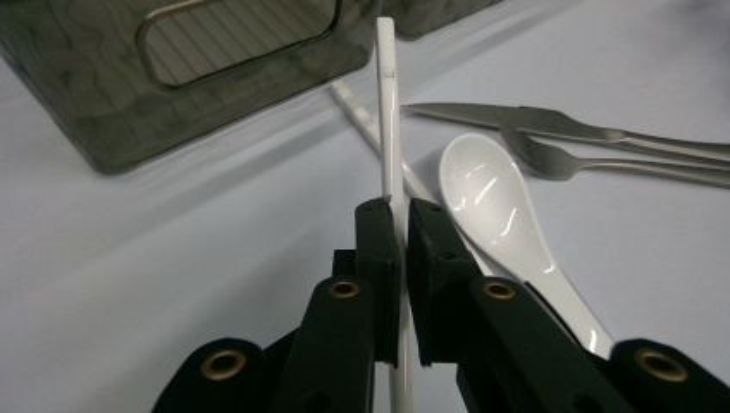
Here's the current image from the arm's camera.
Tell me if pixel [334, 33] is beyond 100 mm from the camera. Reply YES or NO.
YES.
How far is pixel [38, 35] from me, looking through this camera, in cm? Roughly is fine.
Approximately 10 cm.
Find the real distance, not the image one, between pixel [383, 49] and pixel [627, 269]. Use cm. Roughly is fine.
Approximately 15 cm.
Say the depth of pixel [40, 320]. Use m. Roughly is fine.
Approximately 0.13 m.
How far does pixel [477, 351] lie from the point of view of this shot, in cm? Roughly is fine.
Approximately 7 cm.
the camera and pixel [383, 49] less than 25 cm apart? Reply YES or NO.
YES.
